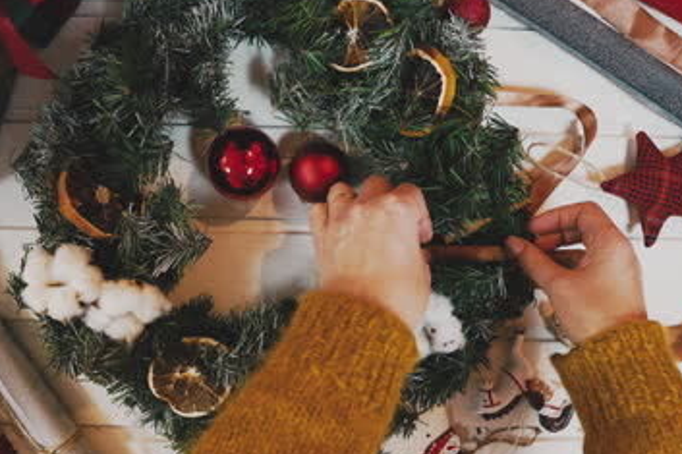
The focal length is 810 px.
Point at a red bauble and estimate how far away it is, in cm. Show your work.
Location: (242, 163)
Endpoints: (209, 169), (279, 157)
Apparent size = √((279 − 209)² + (169 − 157)²) = 71 px
Real size ≈ 5.7 cm
Depth = focal length × real size ÷ apparent size = 810 × 5.7 ÷ 71 = 65.0 cm
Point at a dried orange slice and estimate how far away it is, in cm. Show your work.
Location: (435, 87)
Endpoints: (427, 134), (439, 51)
Apparent size = √((439 − 427)² + (134 − 51)²) = 84 px
Real size ≈ 6.1 cm
Depth = focal length × real size ÷ apparent size = 810 × 6.1 ÷ 84 = 58.8 cm
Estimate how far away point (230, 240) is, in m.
0.715
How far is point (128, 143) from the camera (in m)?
0.614
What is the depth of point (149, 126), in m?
0.616
